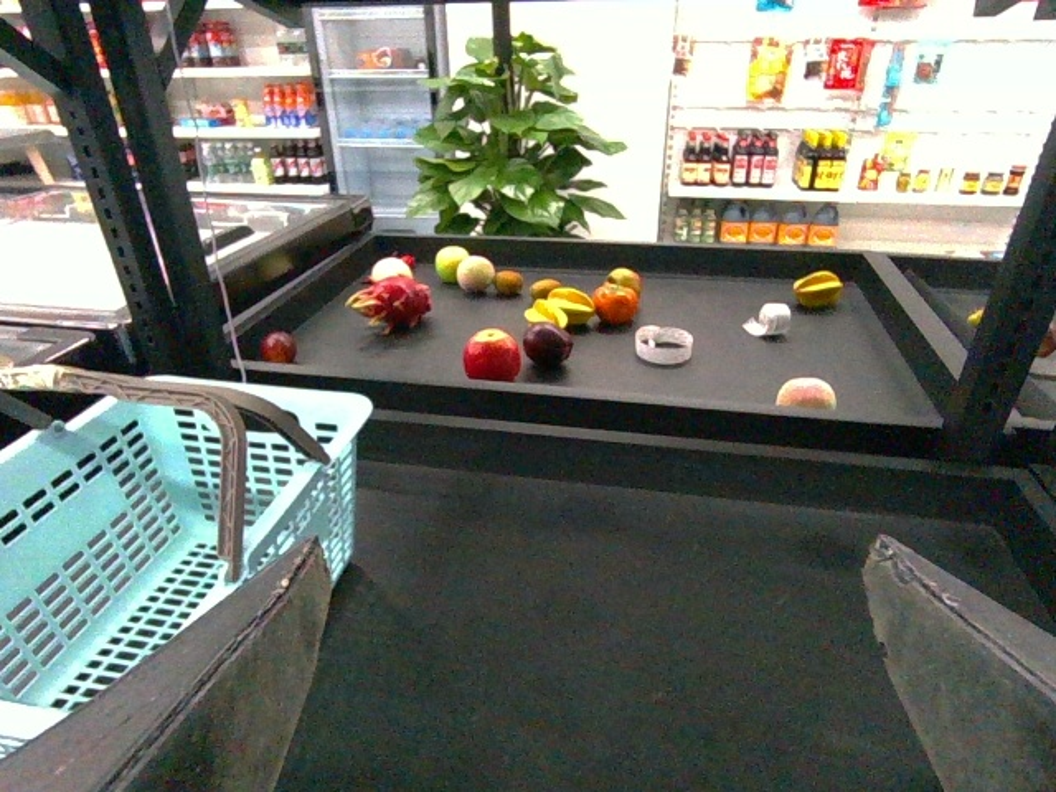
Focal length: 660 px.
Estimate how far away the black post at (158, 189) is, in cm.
81.7
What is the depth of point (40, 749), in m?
0.061
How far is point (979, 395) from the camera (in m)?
0.737
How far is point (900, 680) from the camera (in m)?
0.090
